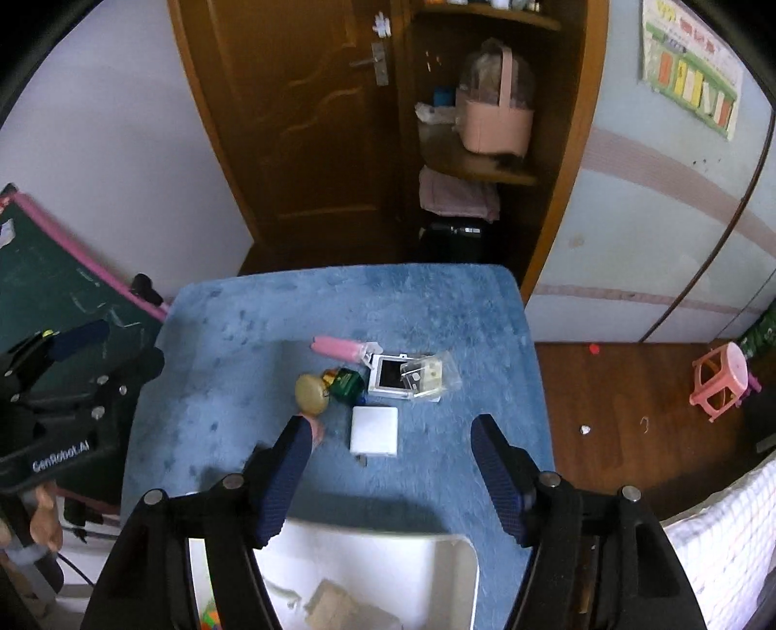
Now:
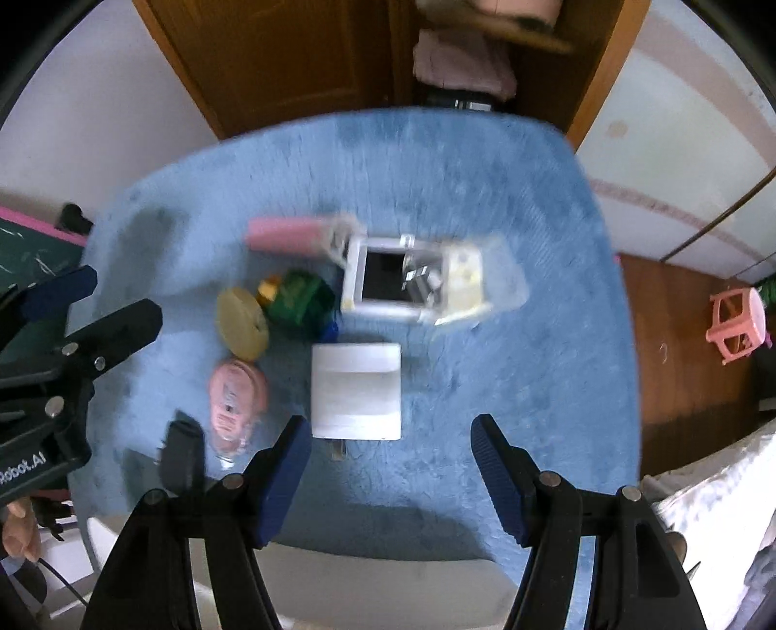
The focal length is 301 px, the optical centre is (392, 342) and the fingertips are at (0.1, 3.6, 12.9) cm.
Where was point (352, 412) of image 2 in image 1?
[370, 440]
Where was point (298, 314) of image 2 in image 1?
[345, 391]
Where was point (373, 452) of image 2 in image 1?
[381, 465]
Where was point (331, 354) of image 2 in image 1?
[361, 411]
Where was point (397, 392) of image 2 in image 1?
[395, 432]
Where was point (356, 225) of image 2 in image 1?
[377, 347]
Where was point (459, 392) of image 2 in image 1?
[429, 434]
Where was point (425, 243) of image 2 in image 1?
[412, 357]
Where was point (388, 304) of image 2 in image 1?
[392, 388]
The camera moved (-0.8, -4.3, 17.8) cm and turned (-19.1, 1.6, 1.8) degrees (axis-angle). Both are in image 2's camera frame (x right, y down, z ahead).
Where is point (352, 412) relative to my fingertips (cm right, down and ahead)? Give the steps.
In image 1: (370, 440)
Lens distortion: small
With the camera's turn undone = (370, 440) rotated by (19.1, -1.6, -1.8) degrees = (364, 337)
Shift in y = 337 - 412 = -75 px
Pixels from centre = 337 - 342 = -5 px
Depth = (focal length × move down - pixels from centre × move ahead) / shift = (301 × (-4.3) - (-5) × 17.8) / (-75) = (-1294.3 - (-89)) / (-75) = -1205.3 / (-75) = 16.1 cm
Right of the camera = (x - centre x) × depth / focal length = (352 - 392) × 16.1 / 301 = -2.1 cm
Down from the camera = (y - centre y) × depth / focal length = (412 - 342) × 16.1 / 301 = 3.7 cm
Offset = (right, down, depth) - fingertips = (-2.1, 3.7, 16.1) - (0.1, 3.6, 12.9) = (-2.2, 0.1, 3.2) cm
Between the fingers? no
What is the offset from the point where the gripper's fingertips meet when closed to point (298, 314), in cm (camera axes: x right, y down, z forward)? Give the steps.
In image 1: (345, 391)
Lens distortion: too large to triangulate
Depth ≈ 17.4 cm
Right of the camera ≈ -5.7 cm
Down from the camera ≈ -1.7 cm
Offset = (right, down, depth) - fingertips = (-5.7, -1.7, 17.4) - (0.1, 3.6, 12.9) = (-5.8, -5.3, 4.5) cm
Between the fingers? no
